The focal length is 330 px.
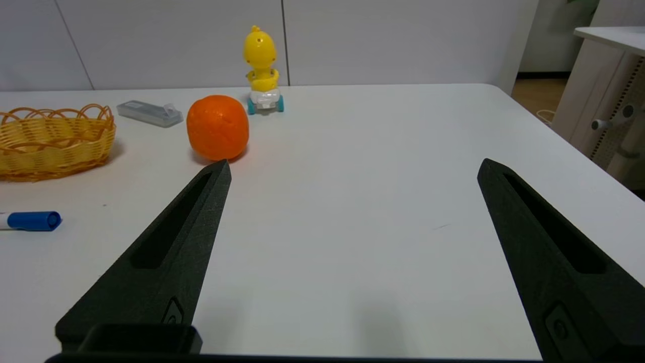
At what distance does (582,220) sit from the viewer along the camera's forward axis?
304 millimetres

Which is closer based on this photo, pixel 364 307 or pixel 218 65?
pixel 364 307

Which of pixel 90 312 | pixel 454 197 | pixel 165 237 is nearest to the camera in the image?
pixel 90 312

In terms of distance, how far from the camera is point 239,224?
0.311 m

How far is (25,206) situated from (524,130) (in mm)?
617

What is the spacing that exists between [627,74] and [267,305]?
188.1 cm

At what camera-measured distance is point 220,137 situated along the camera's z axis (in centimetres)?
37.4

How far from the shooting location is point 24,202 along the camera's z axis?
0.350 m

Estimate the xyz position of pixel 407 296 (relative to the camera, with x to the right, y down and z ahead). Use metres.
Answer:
(0.060, 0.083, 0.239)

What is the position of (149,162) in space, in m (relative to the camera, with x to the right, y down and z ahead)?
(-0.224, -0.027, 0.414)

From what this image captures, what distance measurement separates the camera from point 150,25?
596mm

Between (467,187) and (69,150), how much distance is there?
449mm

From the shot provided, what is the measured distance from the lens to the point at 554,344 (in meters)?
0.075

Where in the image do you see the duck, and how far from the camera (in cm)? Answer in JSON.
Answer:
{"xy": [261, 66], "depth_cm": 49.0}

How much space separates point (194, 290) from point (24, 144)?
0.463m

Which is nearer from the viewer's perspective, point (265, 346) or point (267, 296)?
point (265, 346)

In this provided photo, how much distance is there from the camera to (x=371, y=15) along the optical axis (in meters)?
0.566

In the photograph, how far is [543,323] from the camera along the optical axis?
0.260 feet
